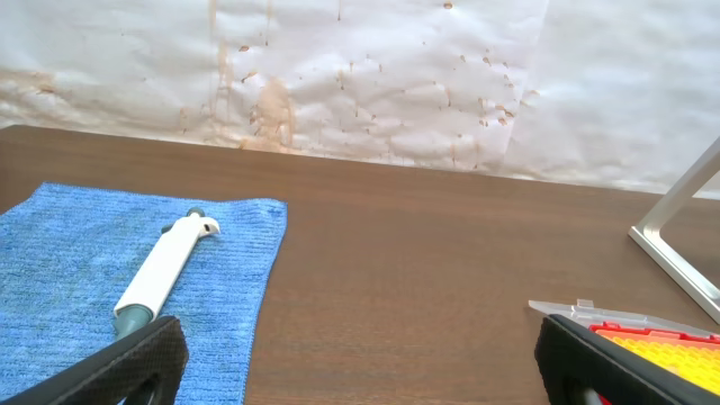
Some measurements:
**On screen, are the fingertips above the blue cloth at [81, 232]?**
No

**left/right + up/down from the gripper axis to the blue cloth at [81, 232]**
Left: 29.4 centimetres; down: 11.8 centimetres

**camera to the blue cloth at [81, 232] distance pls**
Approximately 37.1 centimetres

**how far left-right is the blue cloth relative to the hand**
Left: 29.4 centimetres

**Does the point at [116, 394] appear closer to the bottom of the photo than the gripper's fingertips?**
Yes

